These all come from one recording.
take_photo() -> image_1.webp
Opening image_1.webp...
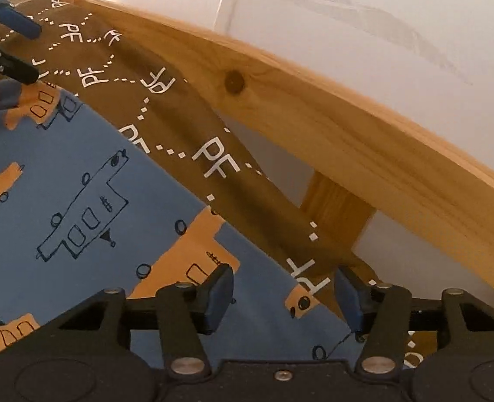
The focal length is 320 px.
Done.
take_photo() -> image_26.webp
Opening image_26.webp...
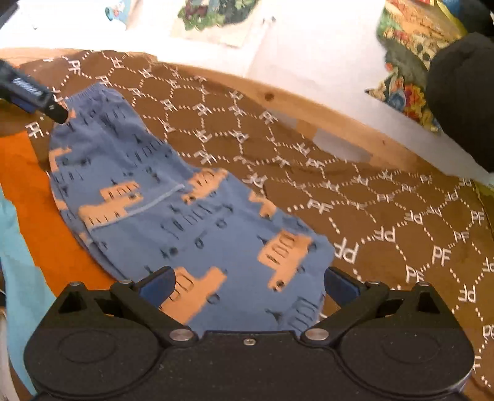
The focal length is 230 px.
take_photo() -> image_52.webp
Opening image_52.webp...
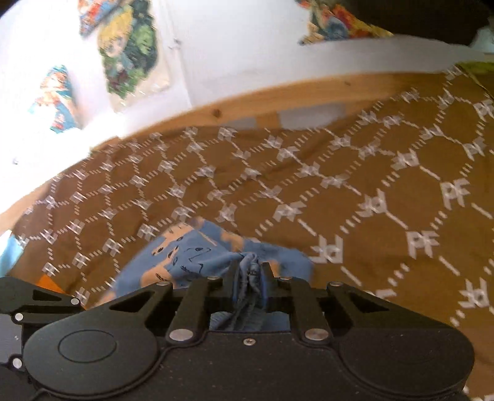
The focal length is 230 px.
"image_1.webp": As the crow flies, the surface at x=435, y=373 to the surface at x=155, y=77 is 0.282 metres.
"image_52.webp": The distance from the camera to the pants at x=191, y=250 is 0.194 metres.
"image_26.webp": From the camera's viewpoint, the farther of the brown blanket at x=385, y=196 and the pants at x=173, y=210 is the brown blanket.
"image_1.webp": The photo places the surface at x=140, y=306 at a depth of 0.088 metres.
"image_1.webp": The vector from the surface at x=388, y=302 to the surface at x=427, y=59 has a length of 0.229 metres.
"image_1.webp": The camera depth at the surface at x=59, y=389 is 0.045 metres.
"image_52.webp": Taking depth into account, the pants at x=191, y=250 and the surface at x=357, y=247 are 0.161 metres apart.
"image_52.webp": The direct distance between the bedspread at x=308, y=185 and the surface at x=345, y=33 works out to 0.385 metres.
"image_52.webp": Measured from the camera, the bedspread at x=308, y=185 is 0.315 metres away.
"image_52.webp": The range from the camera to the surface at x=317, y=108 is 0.424 metres.
